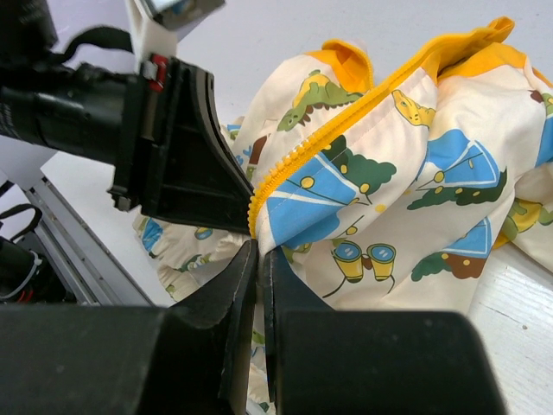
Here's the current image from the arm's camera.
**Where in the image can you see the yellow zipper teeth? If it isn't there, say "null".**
(337, 127)

